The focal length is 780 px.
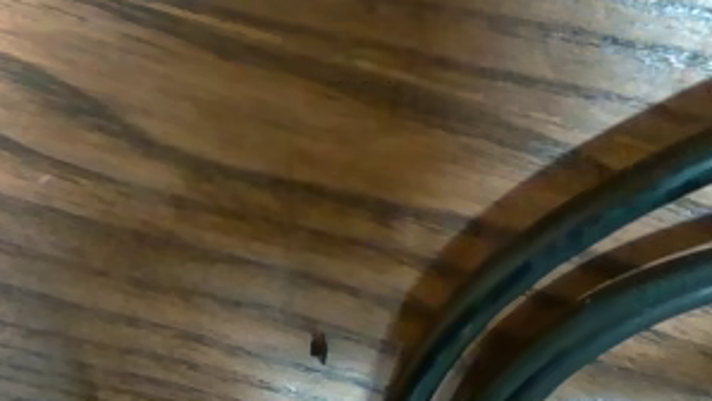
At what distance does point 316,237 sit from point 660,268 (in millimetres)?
38

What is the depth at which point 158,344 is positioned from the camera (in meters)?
0.094

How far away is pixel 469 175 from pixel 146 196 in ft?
0.115

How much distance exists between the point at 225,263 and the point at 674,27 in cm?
5.4

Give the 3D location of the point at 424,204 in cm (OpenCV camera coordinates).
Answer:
(0.7, 0.0, 8.4)

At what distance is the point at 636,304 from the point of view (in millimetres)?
80

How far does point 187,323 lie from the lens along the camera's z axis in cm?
9.3

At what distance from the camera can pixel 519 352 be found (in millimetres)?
86

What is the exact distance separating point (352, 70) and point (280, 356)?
0.113 ft

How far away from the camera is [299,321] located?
0.297 ft

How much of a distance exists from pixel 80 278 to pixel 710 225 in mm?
70

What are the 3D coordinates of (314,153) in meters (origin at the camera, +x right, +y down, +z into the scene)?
(-0.004, -0.005, 0.084)

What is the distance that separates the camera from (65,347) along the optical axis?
3.80 inches

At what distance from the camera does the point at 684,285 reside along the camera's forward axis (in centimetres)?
7.9

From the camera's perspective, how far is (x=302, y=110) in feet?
0.272

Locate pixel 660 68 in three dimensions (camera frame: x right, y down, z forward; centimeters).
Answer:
(3.1, -1.3, 7.5)

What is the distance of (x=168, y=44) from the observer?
83mm

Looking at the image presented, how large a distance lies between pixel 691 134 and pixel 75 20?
0.064 meters
